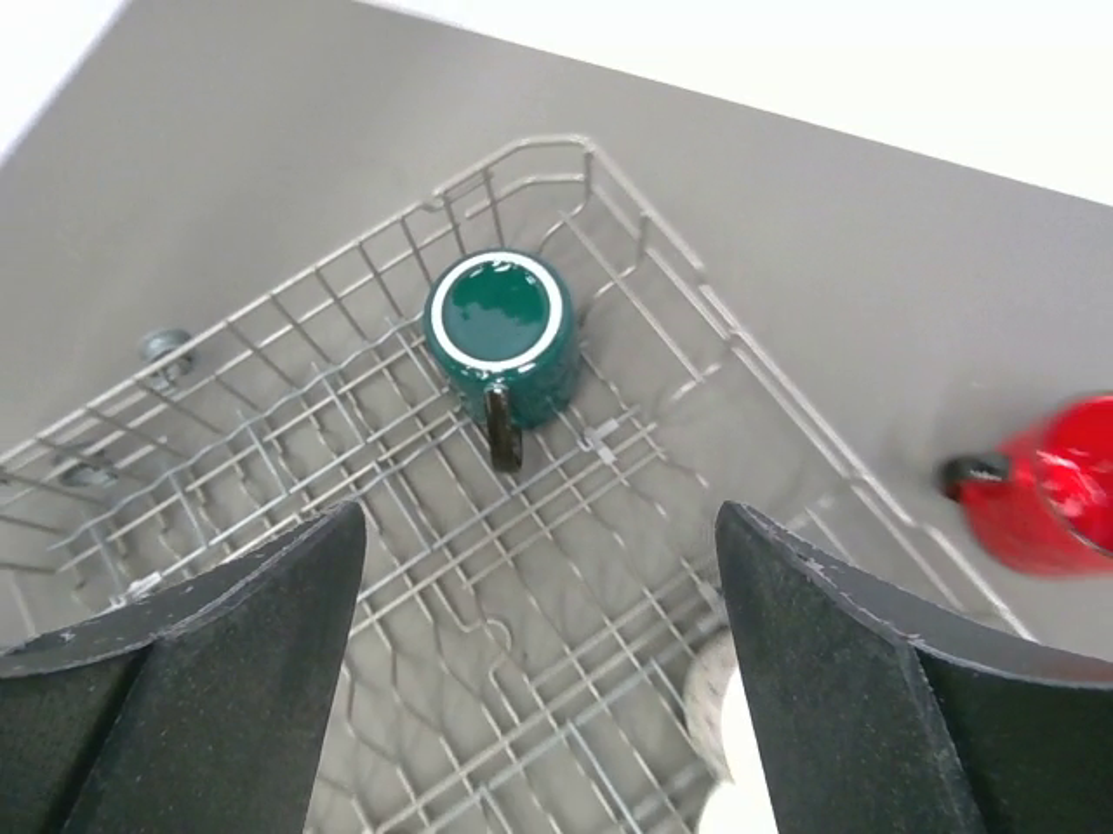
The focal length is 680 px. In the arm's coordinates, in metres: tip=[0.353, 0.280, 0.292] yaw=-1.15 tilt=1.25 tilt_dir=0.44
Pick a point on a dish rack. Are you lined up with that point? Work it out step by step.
Dish rack: at (539, 603)
Spot straight below the gripper: (578, 627)
Error right in the picture ≈ -0.023 m
Error up in the picture ≈ 0.015 m
Picture right, in the arm's axes = (cos(yaw), sin(yaw)) = (cos(-1.15), sin(-1.15)) = (0.408, -0.913)
Picture up, in the arm's axes = (-sin(yaw), cos(yaw)) = (0.913, 0.408)
Move = error right × picture right + error up × picture up = -0.023 × (0.408, -0.913) + 0.015 × (0.913, 0.408) = (0.004, 0.027) m
Goal = tip + move = (0.353, 0.280) + (0.004, 0.027) = (0.357, 0.307) m
Length of the move = √(0.004² + 0.027²) = 0.027 m
Lined up (within 0.02 m)? 0.027 ≥ 0.02, so no
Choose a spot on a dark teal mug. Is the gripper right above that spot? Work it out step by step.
Dark teal mug: at (499, 313)
Spot straight below the gripper: (578, 627)
Error right in the picture ≈ -0.038 m
Error up in the picture ≈ 0.156 m
Picture right, in the arm's axes = (cos(yaw), sin(yaw)) = (cos(-1.15), sin(-1.15)) = (0.408, -0.913)
Picture up, in the arm's axes = (-sin(yaw), cos(yaw)) = (0.913, 0.408)
Move = error right × picture right + error up × picture up = -0.038 × (0.408, -0.913) + 0.156 × (0.913, 0.408) = (0.127, 0.098) m
Goal = tip + move = (0.353, 0.280) + (0.127, 0.098) = (0.480, 0.378) m
Length of the move = √(0.127² + 0.098²) = 0.160 m
Lined up (within 0.02 m)? 0.160 ≥ 0.02, so no
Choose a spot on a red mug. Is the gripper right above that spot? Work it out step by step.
Red mug: at (1033, 496)
Spot straight below the gripper: (578, 627)
Error right in the picture ≈ 0.230 m
Error up in the picture ≈ 0.055 m
Picture right, in the arm's axes = (cos(yaw), sin(yaw)) = (cos(-1.15), sin(-1.15)) = (0.408, -0.913)
Picture up, in the arm's axes = (-sin(yaw), cos(yaw)) = (0.913, 0.408)
Move = error right × picture right + error up × picture up = 0.230 × (0.408, -0.913) + 0.055 × (0.913, 0.408) = (0.144, -0.188) m
Goal = tip + move = (0.353, 0.280) + (0.144, -0.188) = (0.497, 0.092) m
Length of the move = √(0.144² + (-0.188)²) = 0.237 m
Lined up (within 0.02 m)? 0.237 ≥ 0.02, so no
